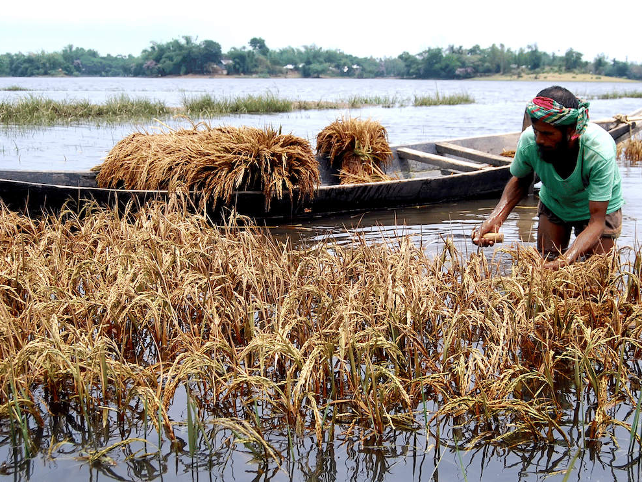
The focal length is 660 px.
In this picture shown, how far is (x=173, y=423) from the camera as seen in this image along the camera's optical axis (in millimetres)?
2669

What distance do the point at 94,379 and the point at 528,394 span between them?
2006mm

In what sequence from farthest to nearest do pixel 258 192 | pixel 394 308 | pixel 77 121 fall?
pixel 77 121
pixel 258 192
pixel 394 308

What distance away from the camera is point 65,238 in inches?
181

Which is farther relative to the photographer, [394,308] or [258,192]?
[258,192]

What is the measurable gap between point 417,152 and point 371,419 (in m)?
6.55

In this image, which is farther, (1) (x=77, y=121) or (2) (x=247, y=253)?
(1) (x=77, y=121)

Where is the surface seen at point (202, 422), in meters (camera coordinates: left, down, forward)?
(0.47, 0.73, 2.63)

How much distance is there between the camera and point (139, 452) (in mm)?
2637

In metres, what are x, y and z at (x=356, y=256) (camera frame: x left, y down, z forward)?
(-0.23, 0.10, 4.24)

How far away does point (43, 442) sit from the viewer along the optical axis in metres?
2.71

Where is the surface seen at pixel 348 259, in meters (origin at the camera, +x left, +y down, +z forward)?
(-0.18, 0.12, 4.20)

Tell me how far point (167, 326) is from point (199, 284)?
0.33 metres

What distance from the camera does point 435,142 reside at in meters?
9.68

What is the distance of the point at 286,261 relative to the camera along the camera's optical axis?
4.05 meters

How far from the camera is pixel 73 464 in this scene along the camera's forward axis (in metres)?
2.58

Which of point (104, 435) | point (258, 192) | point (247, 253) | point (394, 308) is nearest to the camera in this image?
point (104, 435)

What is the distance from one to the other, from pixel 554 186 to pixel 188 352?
8.19 feet

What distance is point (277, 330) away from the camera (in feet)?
10.1

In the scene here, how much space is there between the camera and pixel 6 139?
14.4 metres

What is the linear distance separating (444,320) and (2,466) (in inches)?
86.3

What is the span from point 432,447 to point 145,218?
3.21 m

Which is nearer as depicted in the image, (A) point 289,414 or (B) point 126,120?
(A) point 289,414
